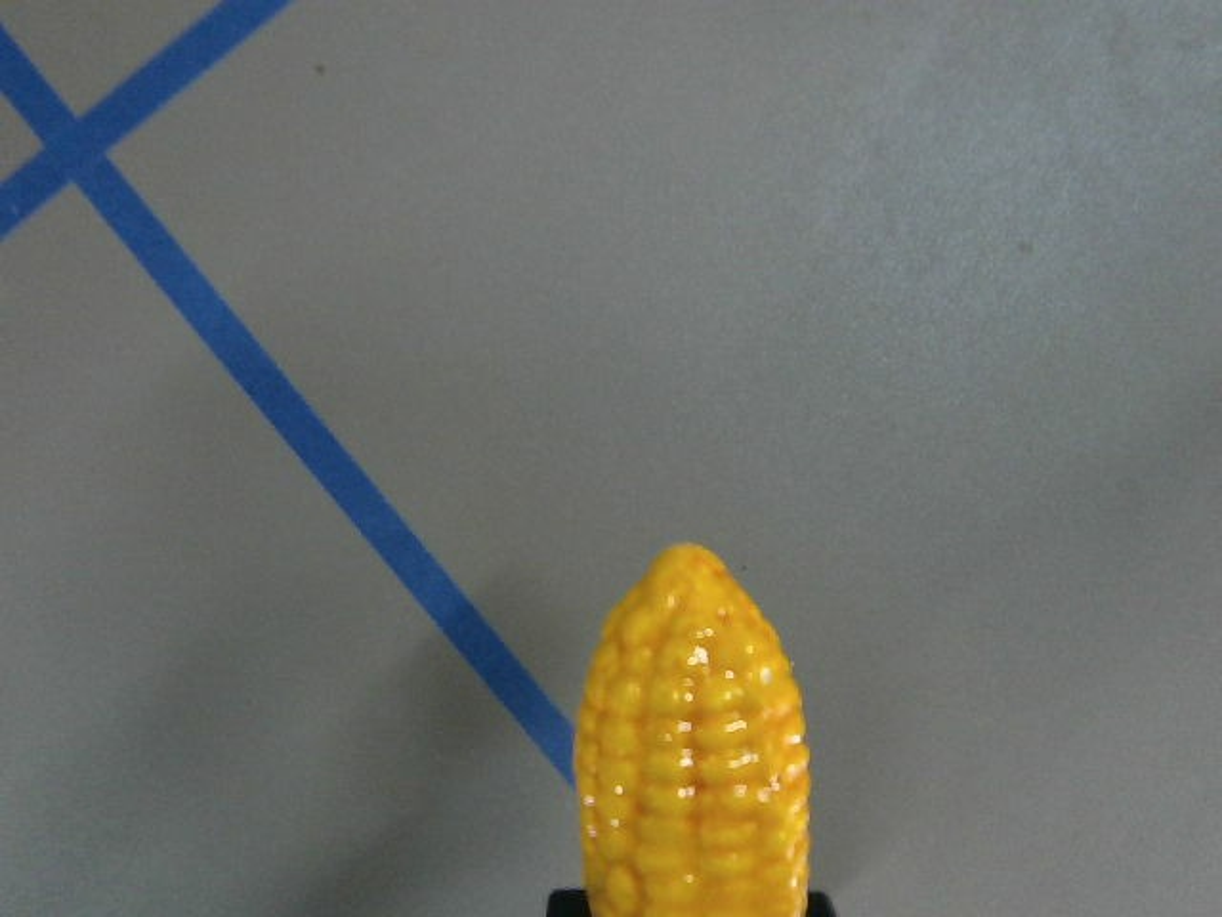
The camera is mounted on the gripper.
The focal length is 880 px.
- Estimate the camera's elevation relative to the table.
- It's 21.3 centimetres up.
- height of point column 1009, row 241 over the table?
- It's 0.0 centimetres up.
